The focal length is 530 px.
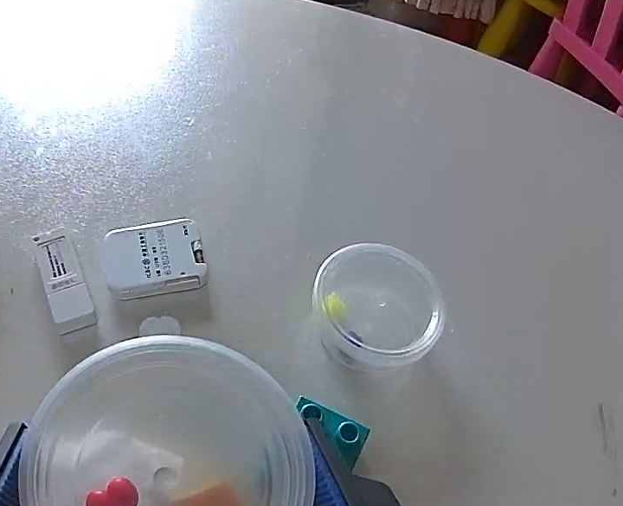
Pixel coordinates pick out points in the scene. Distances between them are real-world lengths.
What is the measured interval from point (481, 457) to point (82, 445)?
0.182 meters

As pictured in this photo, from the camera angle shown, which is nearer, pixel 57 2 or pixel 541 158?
pixel 541 158

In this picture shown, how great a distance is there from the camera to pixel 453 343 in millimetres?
254

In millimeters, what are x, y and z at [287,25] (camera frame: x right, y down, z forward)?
(-11, -194, 429)

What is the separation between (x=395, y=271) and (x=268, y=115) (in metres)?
0.151

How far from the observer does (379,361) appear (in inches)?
8.63

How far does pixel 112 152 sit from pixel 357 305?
173mm

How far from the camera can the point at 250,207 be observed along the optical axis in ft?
0.939

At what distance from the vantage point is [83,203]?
27.1 centimetres

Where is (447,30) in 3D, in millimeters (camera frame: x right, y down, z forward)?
(429, -638, 1433)

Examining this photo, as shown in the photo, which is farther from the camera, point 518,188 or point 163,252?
point 518,188

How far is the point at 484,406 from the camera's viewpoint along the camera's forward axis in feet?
0.772

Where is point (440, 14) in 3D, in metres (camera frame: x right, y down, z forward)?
(0.406, -0.674, 1.398)

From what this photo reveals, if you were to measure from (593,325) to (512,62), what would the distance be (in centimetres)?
129.1

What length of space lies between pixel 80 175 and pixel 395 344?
0.646ft

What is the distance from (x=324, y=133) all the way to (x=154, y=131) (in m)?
0.107

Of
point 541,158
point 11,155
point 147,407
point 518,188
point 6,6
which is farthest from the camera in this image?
point 6,6

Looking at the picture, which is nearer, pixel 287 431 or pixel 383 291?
pixel 287 431

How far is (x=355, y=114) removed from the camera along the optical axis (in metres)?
0.356

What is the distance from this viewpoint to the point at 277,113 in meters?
0.344

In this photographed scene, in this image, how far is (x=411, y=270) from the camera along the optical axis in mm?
247

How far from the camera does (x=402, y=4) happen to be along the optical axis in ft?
4.524

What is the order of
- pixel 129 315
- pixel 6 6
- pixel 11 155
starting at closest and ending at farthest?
pixel 129 315, pixel 11 155, pixel 6 6
